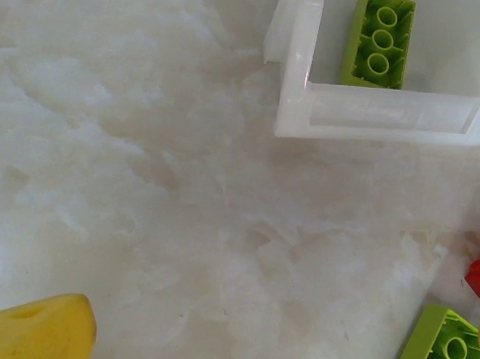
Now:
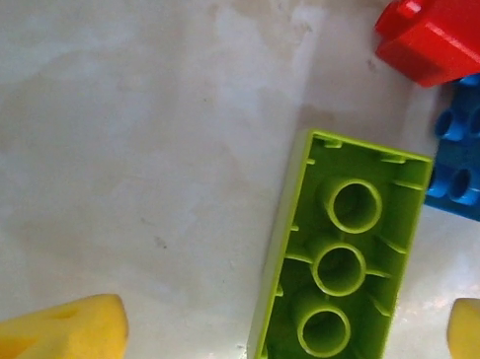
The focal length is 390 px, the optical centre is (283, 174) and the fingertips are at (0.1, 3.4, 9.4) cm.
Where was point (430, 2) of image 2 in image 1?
out of view
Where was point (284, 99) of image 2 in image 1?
[421, 285]
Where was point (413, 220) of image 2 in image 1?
out of view
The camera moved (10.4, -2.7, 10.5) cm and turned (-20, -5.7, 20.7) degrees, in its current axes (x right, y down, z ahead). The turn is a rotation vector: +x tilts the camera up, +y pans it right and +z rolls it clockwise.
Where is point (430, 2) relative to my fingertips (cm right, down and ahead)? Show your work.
Match in image 1: out of view, so can't triangulate
Depth by eye: about 8.5 cm
Right of the camera = (x - centre x) * depth / focal length = (430 - 283) * 8.5 / 390 = 3.2 cm
Down from the camera = (y - centre y) * depth / focal length = (2 - 174) * 8.5 / 390 = -3.7 cm
Offset = (right, down, depth) - fingertips = (3.2, -3.7, 8.5) - (0.1, 3.4, 9.4) = (3.1, -7.1, -0.9) cm
Is that point where the fingertips would close? no
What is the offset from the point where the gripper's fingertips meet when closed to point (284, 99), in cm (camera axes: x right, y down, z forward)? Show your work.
Match in image 1: (421, 285)
Lens distortion: small
Without the rotation = (421, 285) rotated by (20, 5.7, -20.7) degrees = (470, 86)
Shift in x = 470 - 284 = 186 px
Pixels from centre = 470 - 283 = 187 px
Depth = (focal length * move right - pixels from centre * move ahead) / shift = (390 * 10.4 - 187 * 10.5) / 186 = (4056 - 1963.5) / 186 = 2092.5 / 186 = 11.2 cm
Right of the camera = (x - centre x) * depth / focal length = (284 - 283) * 11.2 / 390 = 0.0 cm
Down from the camera = (y - centre y) * depth / focal length = (99 - 174) * 11.2 / 390 = -2.2 cm
Offset = (right, down, depth) - fingertips = (0.0, -2.2, 11.2) - (0.1, 3.4, 9.4) = (-0.1, -5.6, 1.8) cm
Is that point where the fingertips would close? no
